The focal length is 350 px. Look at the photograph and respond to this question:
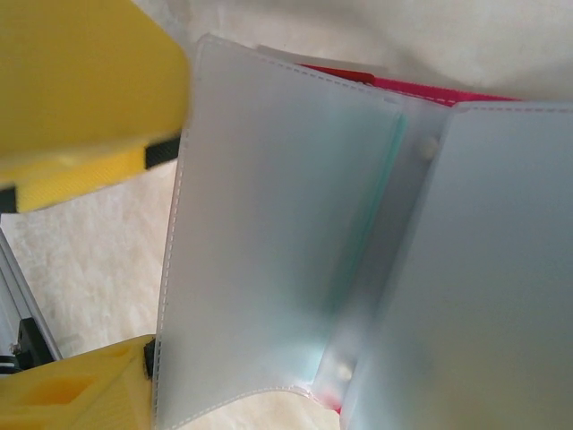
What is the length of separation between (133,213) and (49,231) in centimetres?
16.0

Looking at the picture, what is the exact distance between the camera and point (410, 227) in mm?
94

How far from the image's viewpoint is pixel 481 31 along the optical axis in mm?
87

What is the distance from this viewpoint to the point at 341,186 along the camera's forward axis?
102 millimetres

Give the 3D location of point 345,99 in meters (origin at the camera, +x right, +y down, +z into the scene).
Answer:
(0.016, -0.033, 0.099)

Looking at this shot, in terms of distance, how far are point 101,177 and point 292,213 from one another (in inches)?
2.88

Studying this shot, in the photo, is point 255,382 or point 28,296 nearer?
point 255,382

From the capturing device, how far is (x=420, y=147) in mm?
93

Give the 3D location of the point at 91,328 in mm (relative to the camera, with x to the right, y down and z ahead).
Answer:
(-143, 80, 256)

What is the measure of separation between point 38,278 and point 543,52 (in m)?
0.41

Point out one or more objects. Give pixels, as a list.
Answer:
- clear sleeve [269,225]

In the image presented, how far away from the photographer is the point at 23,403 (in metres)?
0.06

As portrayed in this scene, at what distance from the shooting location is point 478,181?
81mm

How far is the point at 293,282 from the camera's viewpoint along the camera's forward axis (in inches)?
4.21

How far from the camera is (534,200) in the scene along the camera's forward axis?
74 millimetres

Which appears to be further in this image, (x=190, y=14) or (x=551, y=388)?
(x=190, y=14)

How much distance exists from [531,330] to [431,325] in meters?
0.02

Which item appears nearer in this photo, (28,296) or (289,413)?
(289,413)
